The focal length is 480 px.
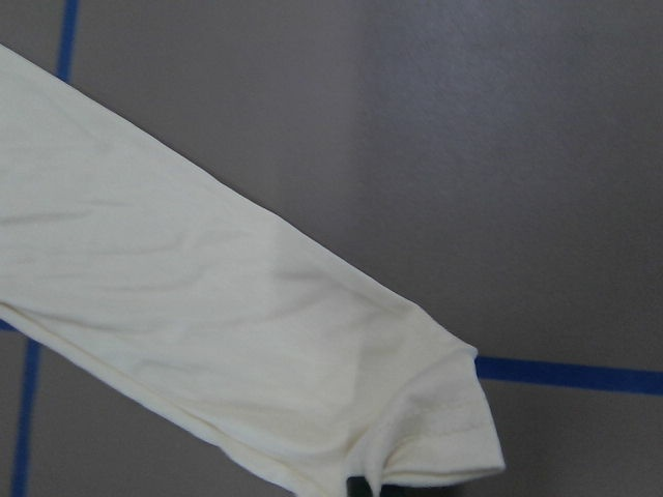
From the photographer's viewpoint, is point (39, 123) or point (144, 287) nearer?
point (144, 287)

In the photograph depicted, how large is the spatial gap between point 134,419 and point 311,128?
0.590ft

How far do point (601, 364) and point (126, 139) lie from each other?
0.268 m

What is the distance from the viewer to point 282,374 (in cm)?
23.4

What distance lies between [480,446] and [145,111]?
0.243 meters

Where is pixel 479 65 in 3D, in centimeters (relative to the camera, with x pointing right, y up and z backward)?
(7.1, 8.8, -23.2)

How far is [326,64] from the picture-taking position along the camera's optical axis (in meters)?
0.250

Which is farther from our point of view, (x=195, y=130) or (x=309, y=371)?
(x=195, y=130)

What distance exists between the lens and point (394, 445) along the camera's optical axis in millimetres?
203

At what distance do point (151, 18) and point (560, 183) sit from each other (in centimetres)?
24.0

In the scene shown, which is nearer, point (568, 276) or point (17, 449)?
point (568, 276)

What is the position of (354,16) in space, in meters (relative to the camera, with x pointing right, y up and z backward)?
(0.011, 0.120, -0.249)

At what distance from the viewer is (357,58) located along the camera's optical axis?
0.246 m

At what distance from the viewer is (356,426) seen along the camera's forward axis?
22.1 centimetres

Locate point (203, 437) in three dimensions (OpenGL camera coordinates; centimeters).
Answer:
(-6.5, -9.5, -23.9)

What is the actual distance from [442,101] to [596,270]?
10.6 cm

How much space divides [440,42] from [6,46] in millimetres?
266

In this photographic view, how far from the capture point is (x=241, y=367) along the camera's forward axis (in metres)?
0.239

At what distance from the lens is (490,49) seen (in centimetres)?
23.2

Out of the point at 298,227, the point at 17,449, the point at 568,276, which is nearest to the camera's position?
the point at 568,276

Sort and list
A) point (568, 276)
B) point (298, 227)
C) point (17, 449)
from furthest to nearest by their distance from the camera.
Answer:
point (17, 449) > point (298, 227) > point (568, 276)

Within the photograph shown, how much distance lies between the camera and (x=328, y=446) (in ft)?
0.730

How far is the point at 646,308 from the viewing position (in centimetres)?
20.7
